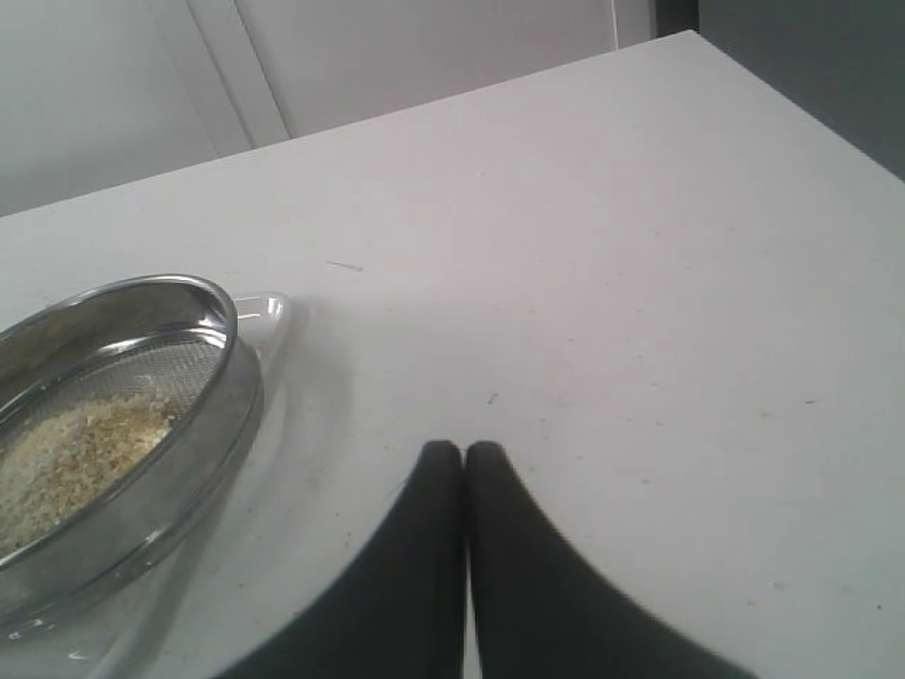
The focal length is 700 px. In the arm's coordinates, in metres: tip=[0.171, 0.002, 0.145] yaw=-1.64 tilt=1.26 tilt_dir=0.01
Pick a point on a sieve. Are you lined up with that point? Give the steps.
Sieve: at (214, 423)
Spot straight below the gripper: below the picture
Offset right in the picture ≈ -0.133 m
Offset up in the picture ≈ 0.144 m
Picture right, in the arm's axes = (cos(yaw), sin(yaw)) = (cos(-1.64), sin(-1.64)) = (-0.069, -0.998)
Picture up, in the arm's axes = (-sin(yaw), cos(yaw)) = (0.998, -0.069)
Move = offset right * picture right + offset up * picture up = -0.133 * (-0.069, -0.998) + 0.144 * (0.998, -0.069) = (0.153, 0.123) m
New position = tip + move = (0.171, 0.002) + (0.153, 0.123) = (0.324, 0.125) m
Distance to move = sqrt(0.153^2 + 0.123^2) = 0.196 m
Lined up (within 0.02 m)? 0.196 >= 0.02, so no
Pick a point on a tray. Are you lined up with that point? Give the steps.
Tray: at (270, 313)
Spot straight below the gripper: below the picture
Offset right in the picture ≈ -0.152 m
Offset up in the picture ≈ 0.281 m
Picture right, in the arm's axes = (cos(yaw), sin(yaw)) = (cos(-1.64), sin(-1.64)) = (-0.069, -0.998)
Picture up, in the arm's axes = (-sin(yaw), cos(yaw)) = (0.998, -0.069)
Move = offset right * picture right + offset up * picture up = -0.152 * (-0.069, -0.998) + 0.281 * (0.998, -0.069) = (0.291, 0.132) m
New position = tip + move = (0.171, 0.002) + (0.291, 0.132) = (0.462, 0.134) m
Distance to move = sqrt(0.291^2 + 0.132^2) = 0.320 m
Lined up (within 0.02 m)? 0.320 >= 0.02, so no
